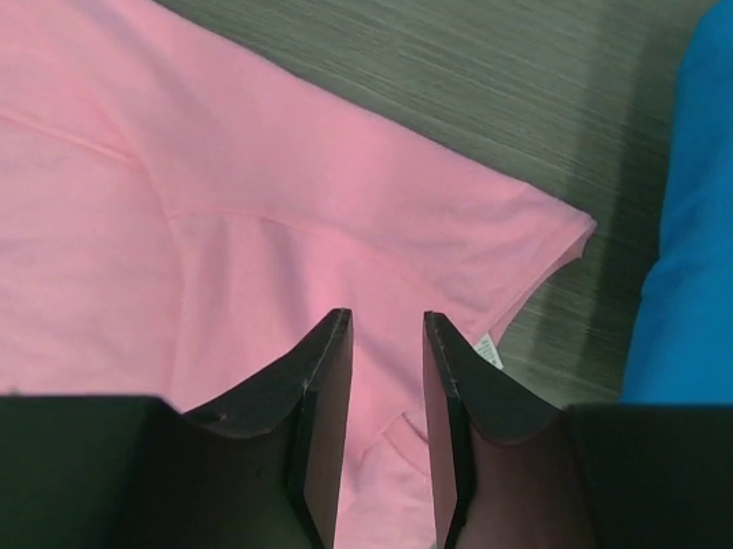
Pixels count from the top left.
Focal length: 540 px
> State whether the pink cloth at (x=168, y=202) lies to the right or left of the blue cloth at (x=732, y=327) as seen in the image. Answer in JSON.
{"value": "left"}
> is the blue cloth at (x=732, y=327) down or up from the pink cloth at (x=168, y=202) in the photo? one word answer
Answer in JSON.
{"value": "down"}
